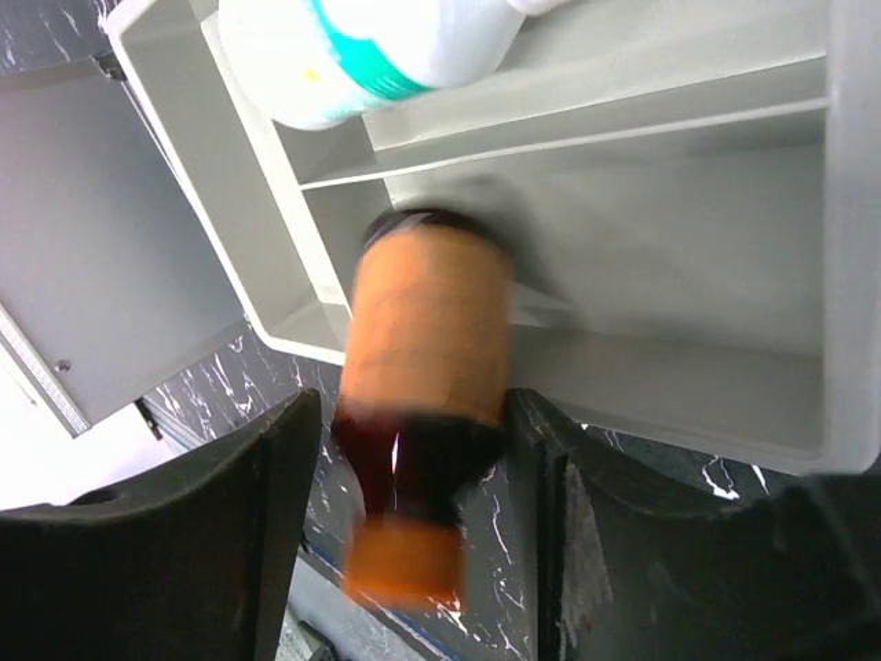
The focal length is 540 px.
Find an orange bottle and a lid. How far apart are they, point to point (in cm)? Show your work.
Orange bottle: at (417, 426), depth ≈ 12.4 cm
Lid: at (405, 563), depth ≈ 11.3 cm
Difference in the image plane ≈ 2.7 cm
Depth difference = 12.4 - 11.3 = 1.1 cm
Distance = √(difference in the image plane² + depth difference²) = √(2.7² + 1.1²) = 2.9 cm
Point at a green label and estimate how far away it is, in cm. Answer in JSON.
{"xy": [359, 58], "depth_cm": 11.6}
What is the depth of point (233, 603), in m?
0.084
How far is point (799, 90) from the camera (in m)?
0.085
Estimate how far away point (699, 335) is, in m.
0.143
